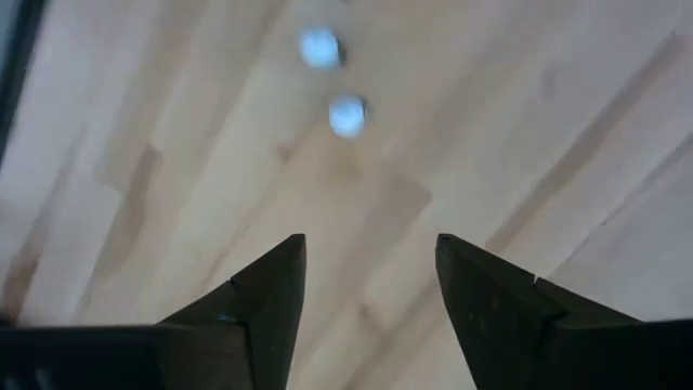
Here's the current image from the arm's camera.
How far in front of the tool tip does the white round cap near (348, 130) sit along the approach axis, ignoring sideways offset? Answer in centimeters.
Around 7.5 centimeters to go.
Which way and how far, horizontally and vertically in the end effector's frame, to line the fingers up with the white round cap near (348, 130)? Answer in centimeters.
It's 1.0 centimeters to the left and 2.5 centimeters up in the gripper's frame.
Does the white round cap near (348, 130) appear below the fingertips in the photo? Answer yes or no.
No.
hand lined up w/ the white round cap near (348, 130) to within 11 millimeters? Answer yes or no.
No.
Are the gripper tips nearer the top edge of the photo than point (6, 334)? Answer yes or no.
Yes.
